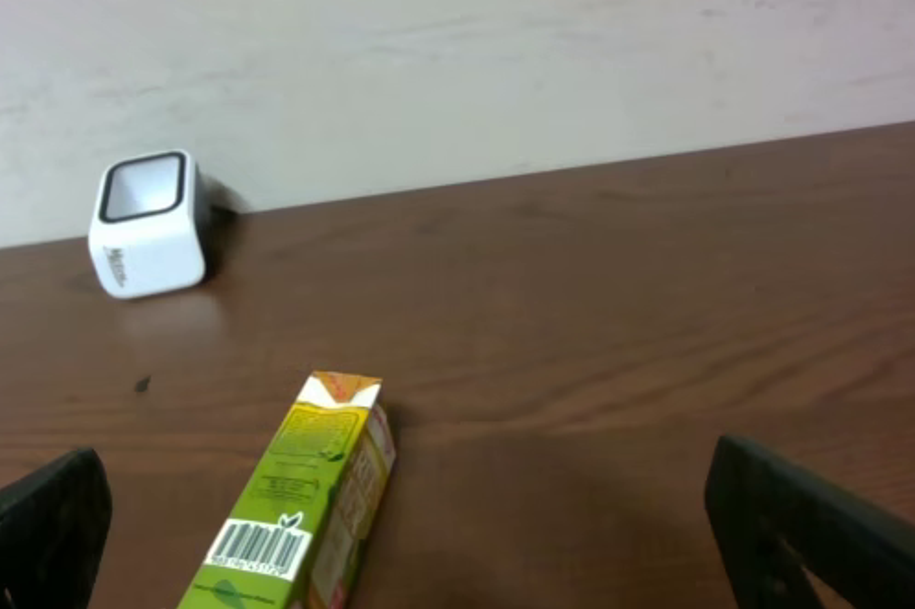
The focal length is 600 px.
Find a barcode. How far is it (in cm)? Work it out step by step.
Pixel: (256, 547)
Edge pixels: (253, 571), (263, 522)
Size in pixels = √((263 − 253)² + (571 − 522)²) = 50 px
Actual size ≈ 1.8 cm
Distance = focal length × actual size ÷ size in pixels = 600 × 1.8 ÷ 50 = 21.6 cm
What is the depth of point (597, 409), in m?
0.325
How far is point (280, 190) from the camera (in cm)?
62.0
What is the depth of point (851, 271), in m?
0.394
